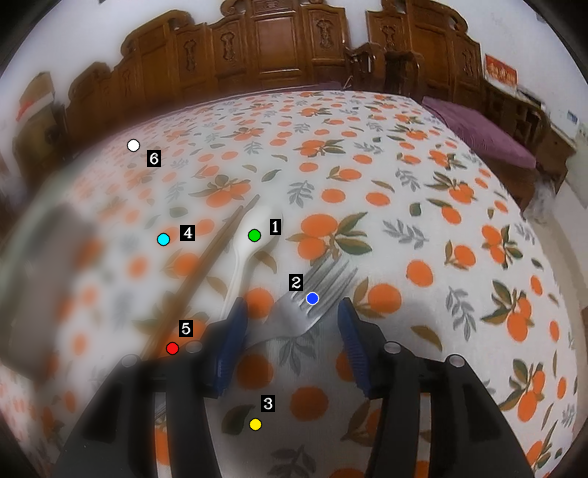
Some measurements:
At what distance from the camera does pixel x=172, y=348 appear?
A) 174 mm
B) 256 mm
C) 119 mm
C) 119 mm
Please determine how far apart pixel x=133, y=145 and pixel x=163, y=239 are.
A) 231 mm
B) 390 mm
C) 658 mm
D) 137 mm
B) 390 mm
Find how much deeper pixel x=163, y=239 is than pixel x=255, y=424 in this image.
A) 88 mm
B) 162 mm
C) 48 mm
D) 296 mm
A) 88 mm
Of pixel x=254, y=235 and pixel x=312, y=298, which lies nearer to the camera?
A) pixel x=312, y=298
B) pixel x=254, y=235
A) pixel x=312, y=298
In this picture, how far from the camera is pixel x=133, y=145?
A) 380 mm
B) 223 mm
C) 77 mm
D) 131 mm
A) 380 mm
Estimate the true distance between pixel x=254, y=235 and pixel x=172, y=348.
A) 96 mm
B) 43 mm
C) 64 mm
A) 96 mm
